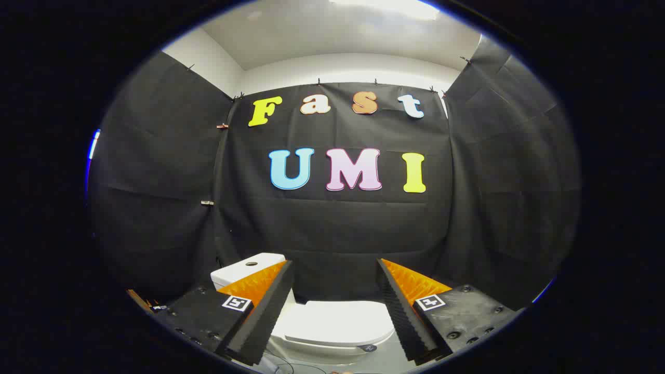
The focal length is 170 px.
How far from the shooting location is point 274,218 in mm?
1020

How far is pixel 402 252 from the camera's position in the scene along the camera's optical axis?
0.953 meters

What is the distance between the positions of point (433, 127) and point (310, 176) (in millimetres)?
1031

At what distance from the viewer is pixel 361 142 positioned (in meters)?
1.094

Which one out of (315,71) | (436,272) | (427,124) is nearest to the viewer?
(436,272)

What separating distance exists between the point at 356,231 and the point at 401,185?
0.433 meters

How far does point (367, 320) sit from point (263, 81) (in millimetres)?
2441

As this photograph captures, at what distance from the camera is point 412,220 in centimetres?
97.7

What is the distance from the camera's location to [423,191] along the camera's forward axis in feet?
3.289

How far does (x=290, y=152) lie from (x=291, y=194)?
336 mm

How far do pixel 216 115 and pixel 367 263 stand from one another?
1917 millimetres

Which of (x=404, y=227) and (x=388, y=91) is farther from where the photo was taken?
(x=388, y=91)

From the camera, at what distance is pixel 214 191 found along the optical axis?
1069 millimetres

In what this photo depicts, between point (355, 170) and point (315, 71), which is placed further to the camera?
point (315, 71)

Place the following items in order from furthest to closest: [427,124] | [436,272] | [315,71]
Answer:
[315,71], [427,124], [436,272]

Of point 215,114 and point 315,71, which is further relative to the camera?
point 315,71

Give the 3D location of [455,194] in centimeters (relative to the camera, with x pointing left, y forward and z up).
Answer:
(-79.4, 94.4, -0.3)

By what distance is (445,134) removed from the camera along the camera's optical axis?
105.9 cm

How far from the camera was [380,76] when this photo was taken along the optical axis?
1.271 metres

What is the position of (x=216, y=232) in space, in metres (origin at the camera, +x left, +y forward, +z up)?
(0.910, 1.025, -0.332)

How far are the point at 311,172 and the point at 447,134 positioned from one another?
1098 mm

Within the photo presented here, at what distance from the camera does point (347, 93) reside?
3.931ft

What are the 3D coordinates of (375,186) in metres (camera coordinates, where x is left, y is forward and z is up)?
(-0.234, 1.028, 0.052)
